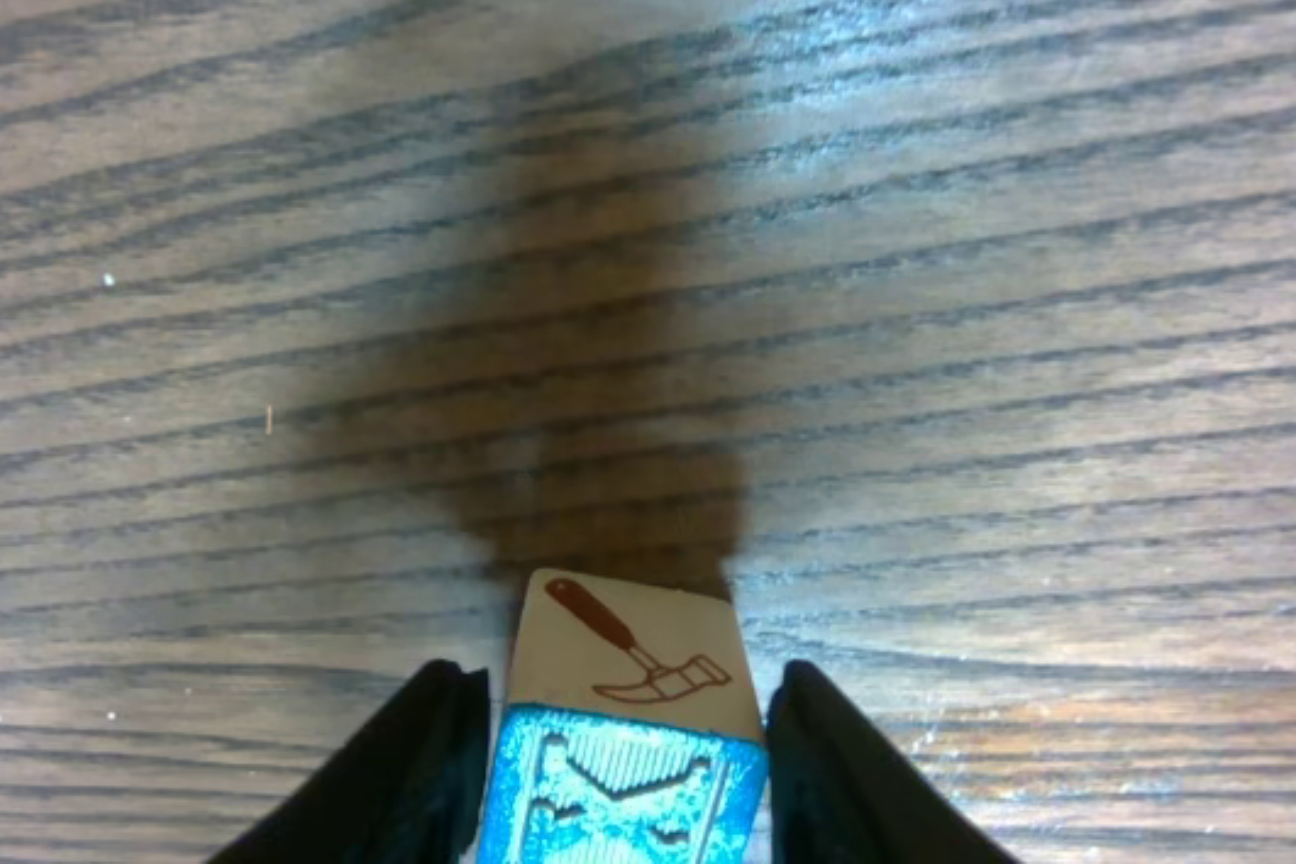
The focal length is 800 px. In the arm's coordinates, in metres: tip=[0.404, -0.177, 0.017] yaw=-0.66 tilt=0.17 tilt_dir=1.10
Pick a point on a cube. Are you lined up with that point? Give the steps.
Cube: at (628, 779)
Where the gripper would land: (593, 707)
Error right in the image ≈ 0.004 m
Error up in the image ≈ -0.001 m
Image right, in the arm's axes = (cos(yaw), sin(yaw)) = (cos(-0.66), sin(-0.66)) = (0.790, -0.613)
Image up, in the arm's axes = (-sin(yaw), cos(yaw)) = (0.613, 0.790)
Move = error right × image right + error up × image up = 0.004 × (0.790, -0.613) + (-0.001) × (0.613, 0.790) = (0.003, -0.003) m
Target = tip + move = (0.404, -0.177) + (0.003, -0.003) = (0.407, -0.180) m
Length of the move = √(0.003² + (-0.003)²) = 0.004 m
Lined up (within 0.02 m)? 0.004 < 0.02, so yes
